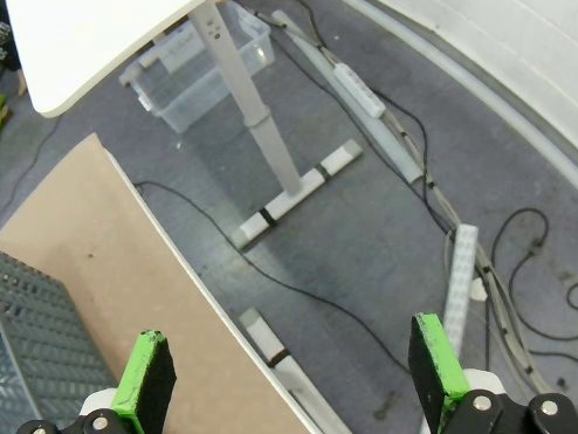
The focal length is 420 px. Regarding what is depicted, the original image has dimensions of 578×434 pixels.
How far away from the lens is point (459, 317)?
1.098 m

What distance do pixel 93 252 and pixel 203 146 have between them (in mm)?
1198

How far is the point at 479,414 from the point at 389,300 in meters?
1.157

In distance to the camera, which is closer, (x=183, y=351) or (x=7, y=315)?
(x=7, y=315)

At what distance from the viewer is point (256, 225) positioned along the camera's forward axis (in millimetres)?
1355

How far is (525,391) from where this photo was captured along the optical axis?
0.992m

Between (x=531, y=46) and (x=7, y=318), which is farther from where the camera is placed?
(x=531, y=46)

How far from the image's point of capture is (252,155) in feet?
4.861

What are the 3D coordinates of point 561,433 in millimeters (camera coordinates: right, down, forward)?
(62, 48, 74)

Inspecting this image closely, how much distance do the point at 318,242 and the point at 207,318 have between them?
0.980 m

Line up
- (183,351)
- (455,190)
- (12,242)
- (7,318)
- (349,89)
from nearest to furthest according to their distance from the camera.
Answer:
1. (7,318)
2. (183,351)
3. (12,242)
4. (455,190)
5. (349,89)

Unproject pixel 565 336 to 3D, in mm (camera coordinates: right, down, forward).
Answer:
(793, 333, 1009)

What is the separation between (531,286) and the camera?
1092 mm

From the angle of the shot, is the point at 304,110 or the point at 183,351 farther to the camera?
the point at 304,110

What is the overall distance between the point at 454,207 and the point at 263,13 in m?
1.173

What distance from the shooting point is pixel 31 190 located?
1.707m

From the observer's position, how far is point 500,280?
1.125 metres

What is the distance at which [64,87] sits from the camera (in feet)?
1.689

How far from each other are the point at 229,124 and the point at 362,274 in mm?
742

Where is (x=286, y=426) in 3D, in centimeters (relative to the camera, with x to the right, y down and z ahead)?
(-0.3, 15.7, 29.5)

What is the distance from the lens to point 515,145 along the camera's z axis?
125.5cm

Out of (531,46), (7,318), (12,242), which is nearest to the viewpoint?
(7,318)

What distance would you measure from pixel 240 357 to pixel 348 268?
96.1 centimetres
